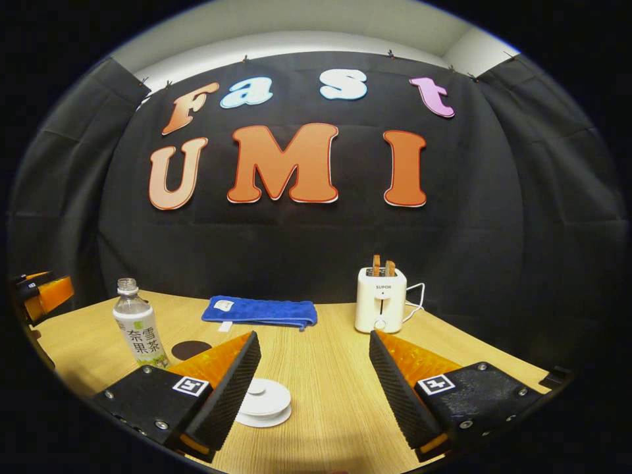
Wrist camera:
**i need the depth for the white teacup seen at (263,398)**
6.2 in

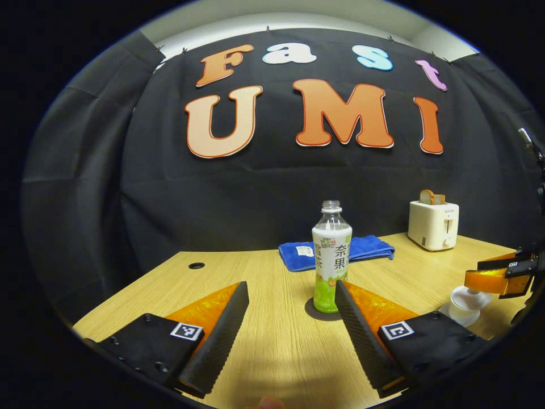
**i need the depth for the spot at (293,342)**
7.6 in

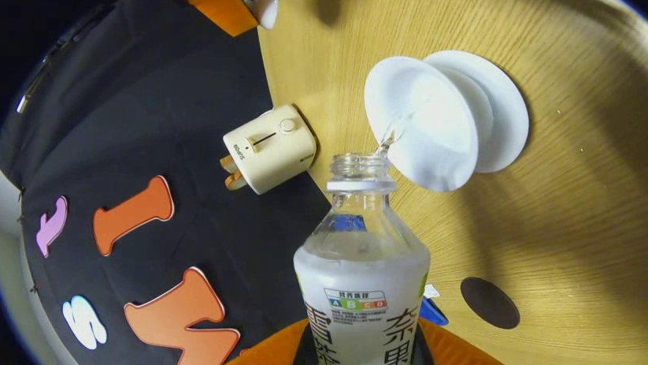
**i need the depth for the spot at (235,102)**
25.4 in

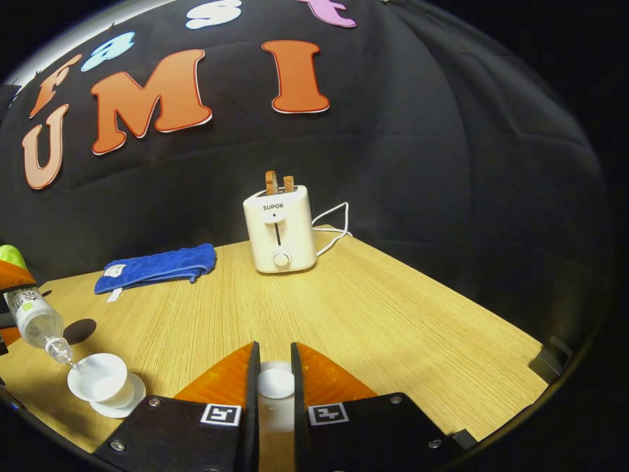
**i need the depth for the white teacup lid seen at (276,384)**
3.9 in

